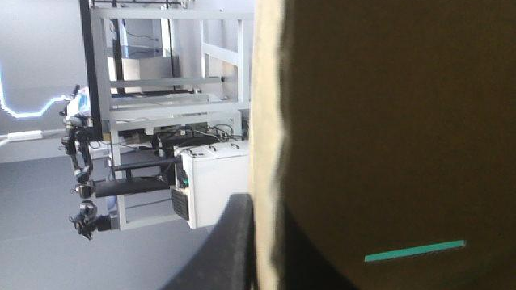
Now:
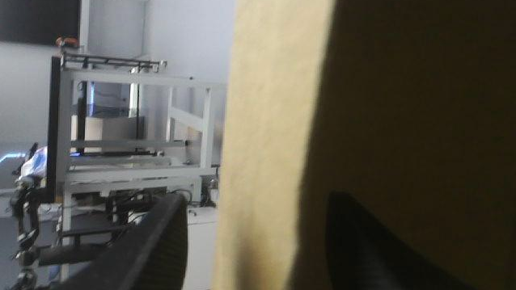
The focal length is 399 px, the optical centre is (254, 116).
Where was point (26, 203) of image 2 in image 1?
[76, 142]
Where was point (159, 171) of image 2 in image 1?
[199, 107]
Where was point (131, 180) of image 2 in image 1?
[172, 117]
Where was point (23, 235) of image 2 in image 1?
[78, 170]
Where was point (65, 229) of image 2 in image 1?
[116, 164]
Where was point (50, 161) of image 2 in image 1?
[93, 102]
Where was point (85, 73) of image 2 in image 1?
[114, 11]
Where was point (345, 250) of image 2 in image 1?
on the gripper
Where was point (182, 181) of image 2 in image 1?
[222, 116]
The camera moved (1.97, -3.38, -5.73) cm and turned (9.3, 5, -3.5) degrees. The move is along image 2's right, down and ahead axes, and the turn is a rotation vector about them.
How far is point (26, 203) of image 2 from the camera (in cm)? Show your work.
In image 1: (76, 142)
Lens distortion: small
With the camera's turn undone = (76, 142) rotated by (-9.3, -5, 3.5) degrees = (24, 198)
Parallax in y = 198 - 203 = -5 px, too small to triangulate
Estimated depth: about 251.1 cm
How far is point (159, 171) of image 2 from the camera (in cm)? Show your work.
In image 1: (199, 107)
Lens distortion: small
With the camera's turn undone = (199, 107) rotated by (-9.3, -5, 3.5) degrees = (161, 168)
Parallax in y = 168 - 171 = -3 px, too small to triangulate
Estimated depth: about 301.5 cm
